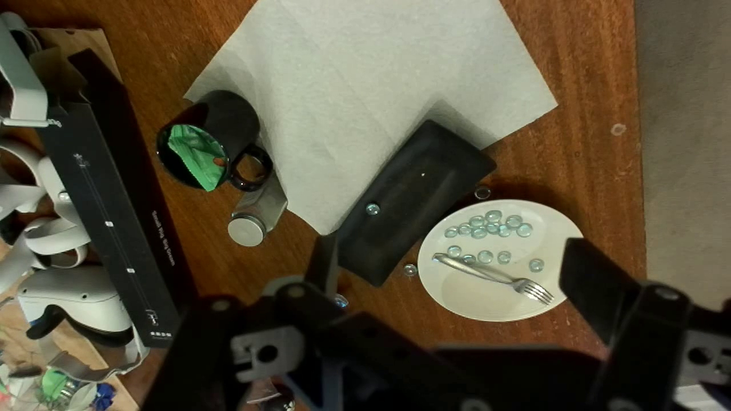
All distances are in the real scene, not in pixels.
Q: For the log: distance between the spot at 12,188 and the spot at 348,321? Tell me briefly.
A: I get 0.676 m.
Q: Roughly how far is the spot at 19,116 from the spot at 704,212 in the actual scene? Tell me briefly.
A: About 1.607 m apart.
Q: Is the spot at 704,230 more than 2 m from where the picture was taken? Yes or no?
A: No
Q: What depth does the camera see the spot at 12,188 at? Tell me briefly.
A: 0.570 m or so.
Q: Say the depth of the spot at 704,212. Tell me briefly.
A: Roughly 1.264 m from the viewpoint.
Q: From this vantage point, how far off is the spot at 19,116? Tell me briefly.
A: Approximately 0.432 m.
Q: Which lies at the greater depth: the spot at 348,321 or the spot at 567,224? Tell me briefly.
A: My answer is the spot at 567,224.
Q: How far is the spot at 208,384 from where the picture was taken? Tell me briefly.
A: The camera is 0.082 m from the spot at 208,384.
